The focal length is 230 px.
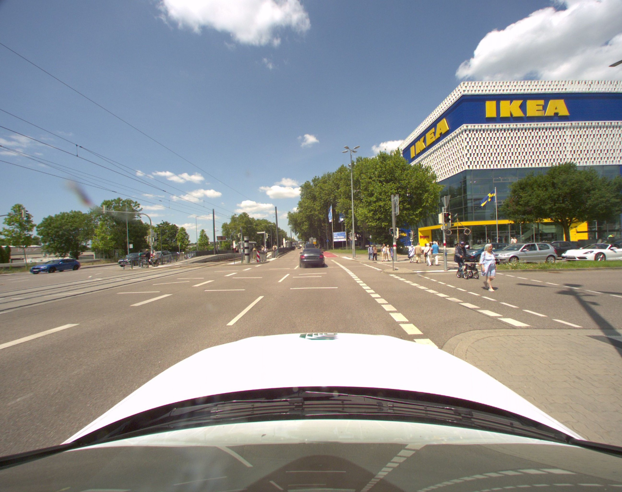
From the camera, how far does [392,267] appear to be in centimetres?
1517

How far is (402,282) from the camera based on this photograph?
913 cm

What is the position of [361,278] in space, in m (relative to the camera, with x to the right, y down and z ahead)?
(2.13, 1.53, 10.64)

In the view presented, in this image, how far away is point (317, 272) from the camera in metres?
13.4

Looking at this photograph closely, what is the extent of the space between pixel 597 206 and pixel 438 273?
91.8ft

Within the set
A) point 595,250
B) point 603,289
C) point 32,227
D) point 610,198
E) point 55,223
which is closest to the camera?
point 603,289

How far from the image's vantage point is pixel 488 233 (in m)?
37.8

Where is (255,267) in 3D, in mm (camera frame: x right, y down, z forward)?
(-4684, 1727, 18191)

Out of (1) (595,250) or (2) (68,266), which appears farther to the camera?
(2) (68,266)

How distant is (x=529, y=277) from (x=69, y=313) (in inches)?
623

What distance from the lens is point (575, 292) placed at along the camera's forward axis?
6.92 metres

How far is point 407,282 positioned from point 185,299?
26.1 feet

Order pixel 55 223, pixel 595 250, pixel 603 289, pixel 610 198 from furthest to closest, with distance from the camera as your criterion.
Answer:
1. pixel 55 223
2. pixel 610 198
3. pixel 595 250
4. pixel 603 289

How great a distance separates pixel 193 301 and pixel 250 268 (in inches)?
411

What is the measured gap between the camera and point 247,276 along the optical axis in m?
12.2

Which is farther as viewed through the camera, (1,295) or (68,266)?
(68,266)

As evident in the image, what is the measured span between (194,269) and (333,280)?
41.5 ft

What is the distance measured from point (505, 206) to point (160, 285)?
138ft

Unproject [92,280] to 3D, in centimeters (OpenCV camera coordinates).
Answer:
(-1253, 198, 1307)

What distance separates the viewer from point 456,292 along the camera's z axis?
714 cm

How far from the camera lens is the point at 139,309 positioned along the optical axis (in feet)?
19.3

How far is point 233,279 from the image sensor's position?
10.9 metres

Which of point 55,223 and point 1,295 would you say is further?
point 55,223
